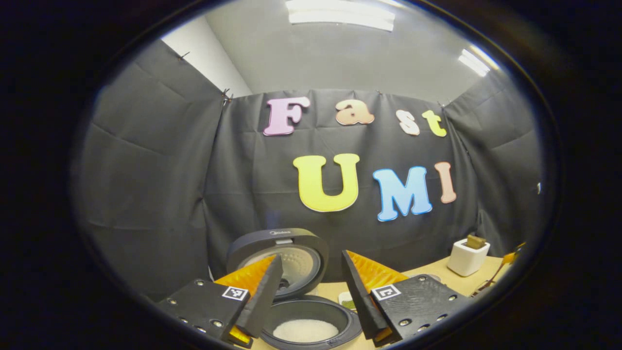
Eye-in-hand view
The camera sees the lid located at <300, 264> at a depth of 31.0 cm.
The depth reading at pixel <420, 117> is 93.3 cm.
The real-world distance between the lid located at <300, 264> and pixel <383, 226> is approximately 58.3 cm.
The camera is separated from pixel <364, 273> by 9.8 cm.
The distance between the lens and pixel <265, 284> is 8.8 cm.
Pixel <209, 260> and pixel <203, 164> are 65.2 cm apart.
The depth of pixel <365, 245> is 69.5 cm.
